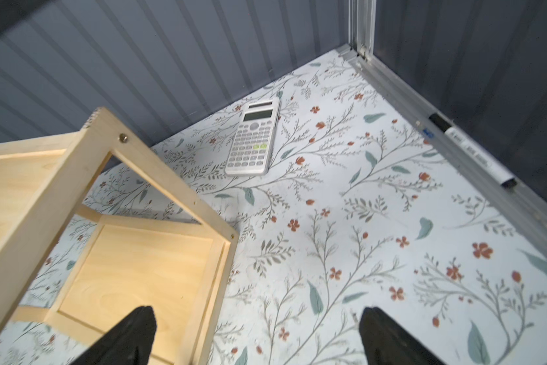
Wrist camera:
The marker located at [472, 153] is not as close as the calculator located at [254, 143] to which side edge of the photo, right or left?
left
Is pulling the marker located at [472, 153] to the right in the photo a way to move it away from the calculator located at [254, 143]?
yes
